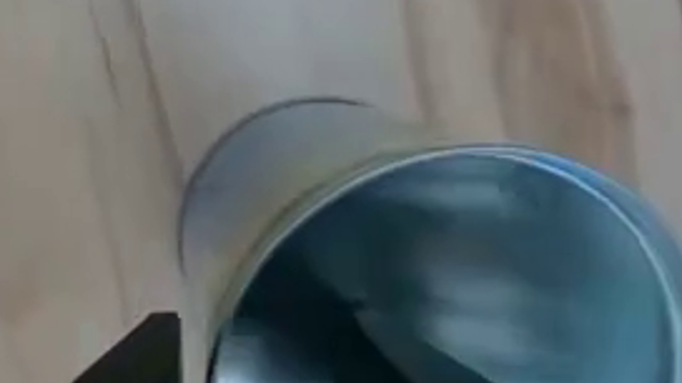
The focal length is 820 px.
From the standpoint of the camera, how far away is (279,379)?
10.9cm

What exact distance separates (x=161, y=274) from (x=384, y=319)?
0.101m

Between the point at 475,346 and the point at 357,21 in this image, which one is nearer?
the point at 475,346

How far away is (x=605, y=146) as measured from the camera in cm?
21.6

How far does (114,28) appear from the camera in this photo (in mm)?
181

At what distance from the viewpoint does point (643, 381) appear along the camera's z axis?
119 millimetres

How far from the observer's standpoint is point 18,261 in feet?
0.609

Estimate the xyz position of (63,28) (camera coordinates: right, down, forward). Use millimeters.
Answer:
(-63, -37, 179)

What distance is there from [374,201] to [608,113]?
122 millimetres

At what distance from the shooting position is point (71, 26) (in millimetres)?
179

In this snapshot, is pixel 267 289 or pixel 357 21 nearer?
pixel 267 289

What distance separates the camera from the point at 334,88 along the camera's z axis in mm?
196

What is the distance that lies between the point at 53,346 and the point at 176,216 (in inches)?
1.76

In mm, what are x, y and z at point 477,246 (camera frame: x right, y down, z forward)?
(17, 7, 113)

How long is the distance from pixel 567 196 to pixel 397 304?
0.085 feet

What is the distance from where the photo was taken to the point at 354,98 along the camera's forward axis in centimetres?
19.8

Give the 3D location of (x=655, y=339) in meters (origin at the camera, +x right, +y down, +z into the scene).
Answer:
(0.041, 0.020, 0.118)

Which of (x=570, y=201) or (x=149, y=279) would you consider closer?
(x=570, y=201)

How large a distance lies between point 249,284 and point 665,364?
0.059 metres

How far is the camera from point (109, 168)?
18.7 cm

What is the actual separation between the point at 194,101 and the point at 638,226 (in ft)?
0.351
